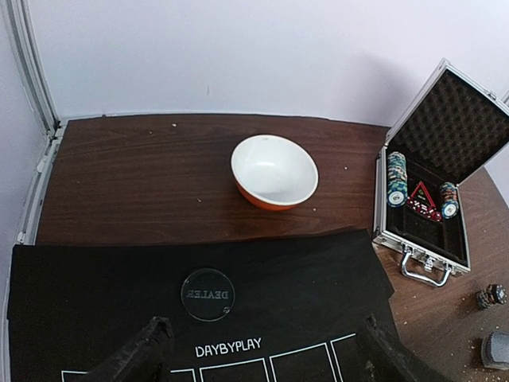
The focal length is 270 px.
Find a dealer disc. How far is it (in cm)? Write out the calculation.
Position in the image: (206, 293)
Opposite edges: (180, 294), (235, 294)
Size in pixels = 235 - 180 = 55 px
Actual size: about 6.1 cm
Depth = focal length * actual size / size in pixels = 270 * 6.1 / 55 = 29.9 cm
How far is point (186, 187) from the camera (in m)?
0.363
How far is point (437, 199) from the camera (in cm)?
46.6
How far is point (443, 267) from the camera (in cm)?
37.3
